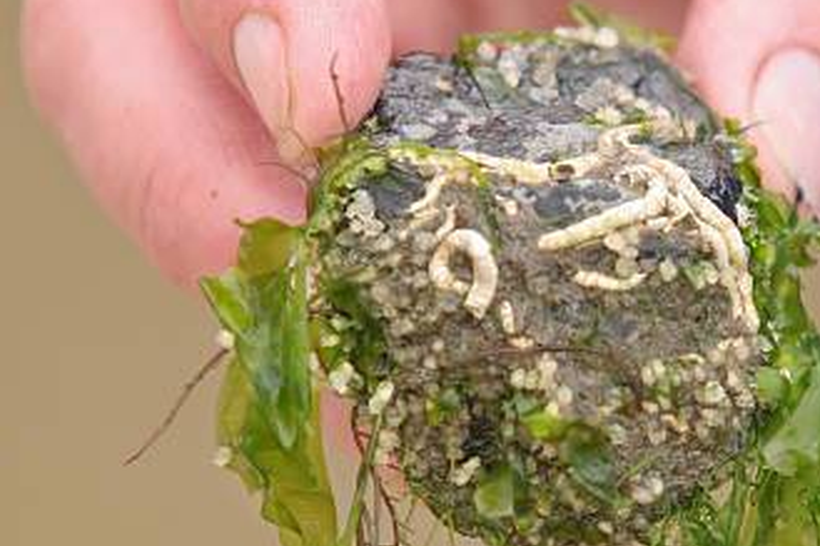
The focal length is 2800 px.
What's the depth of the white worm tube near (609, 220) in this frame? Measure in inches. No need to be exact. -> 11 inches
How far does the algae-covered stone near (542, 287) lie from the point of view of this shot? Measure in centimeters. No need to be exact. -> 28 centimeters
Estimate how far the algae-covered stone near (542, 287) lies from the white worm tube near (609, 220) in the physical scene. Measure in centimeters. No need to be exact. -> 1 centimeter
